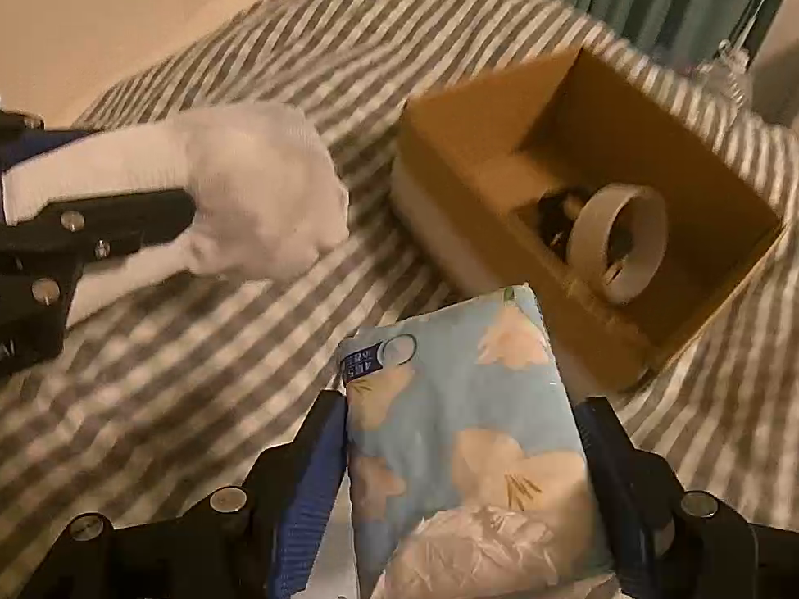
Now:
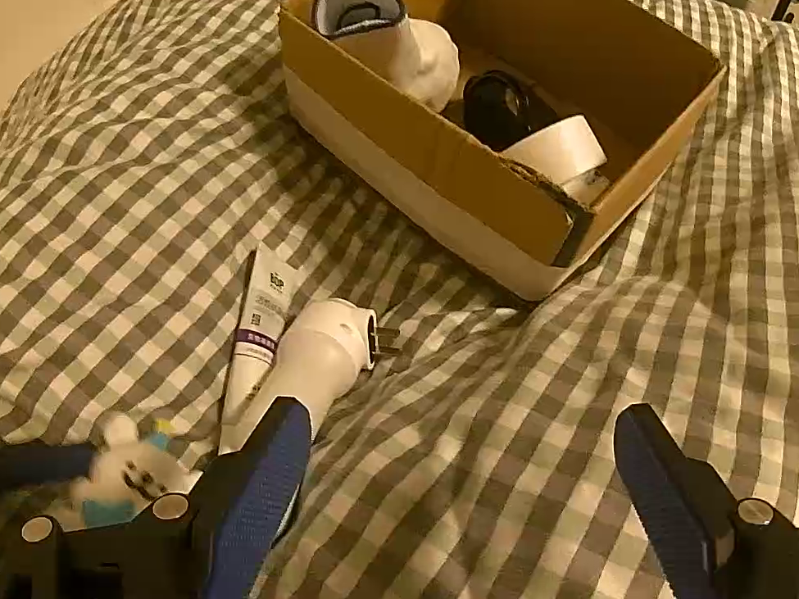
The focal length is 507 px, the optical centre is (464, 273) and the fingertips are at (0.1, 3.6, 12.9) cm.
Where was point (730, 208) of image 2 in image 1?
[767, 356]
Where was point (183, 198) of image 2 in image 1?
[289, 283]
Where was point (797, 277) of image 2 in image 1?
out of view
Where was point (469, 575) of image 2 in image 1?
out of view
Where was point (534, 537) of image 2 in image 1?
out of view
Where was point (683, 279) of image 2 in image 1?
[716, 418]
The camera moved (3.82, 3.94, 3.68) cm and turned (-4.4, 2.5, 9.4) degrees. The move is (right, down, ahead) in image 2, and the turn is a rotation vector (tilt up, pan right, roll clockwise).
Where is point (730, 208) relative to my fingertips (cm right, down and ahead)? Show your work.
Match in image 1: (767, 356)
Lens distortion: too large to triangulate
Estimated depth ≈ 28.1 cm
Right of the camera ≈ 16.5 cm
Down from the camera ≈ -4.0 cm
From the fingertips = (right, down, depth) - fingertips = (16.5, -4.0, 28.1) - (0.1, 3.6, 12.9) = (16.4, -7.6, 15.2) cm
If I closed now, would that point be between the fingertips? no
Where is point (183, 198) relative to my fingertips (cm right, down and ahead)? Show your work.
Match in image 1: (289, 283)
Lens distortion: too large to triangulate
Estimated depth ≈ 23.4 cm
Right of the camera ≈ -14.7 cm
Down from the camera ≈ -3.9 cm
From the fingertips = (right, down, depth) - fingertips = (-14.7, -3.9, 23.4) - (0.1, 3.6, 12.9) = (-14.8, -7.5, 10.5) cm
If I closed now, would that point be between the fingertips? no
